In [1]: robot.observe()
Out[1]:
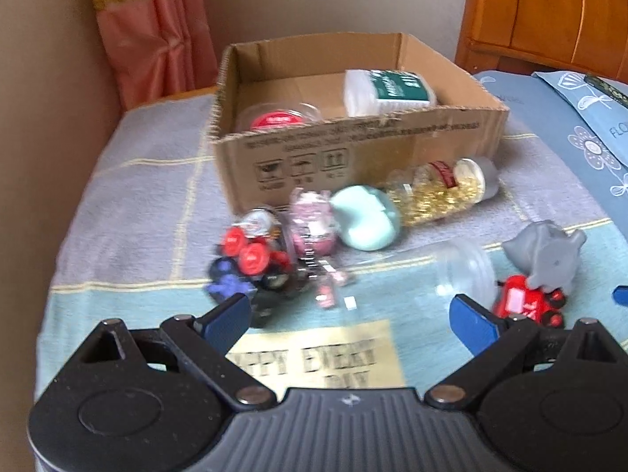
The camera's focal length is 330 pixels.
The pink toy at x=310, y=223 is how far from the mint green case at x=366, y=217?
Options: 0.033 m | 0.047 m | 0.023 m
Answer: 0.047 m
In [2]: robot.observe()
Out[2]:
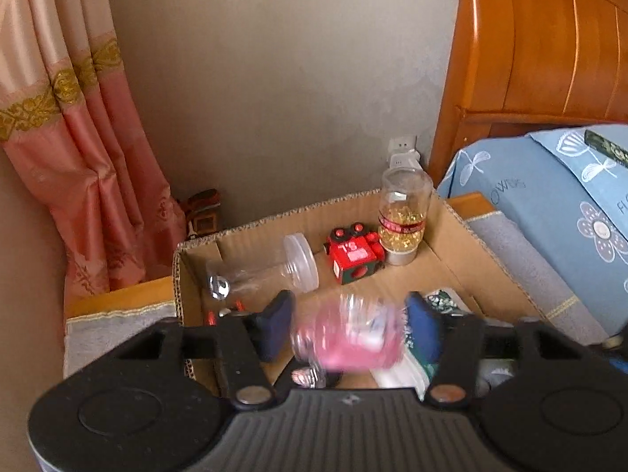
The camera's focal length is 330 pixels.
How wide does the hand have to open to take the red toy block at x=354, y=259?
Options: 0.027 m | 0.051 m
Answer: 0.051 m
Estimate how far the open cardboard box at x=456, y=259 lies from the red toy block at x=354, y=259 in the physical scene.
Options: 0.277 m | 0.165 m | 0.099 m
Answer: 0.099 m
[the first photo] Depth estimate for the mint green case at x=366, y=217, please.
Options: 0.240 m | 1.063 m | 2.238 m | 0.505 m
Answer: 0.240 m
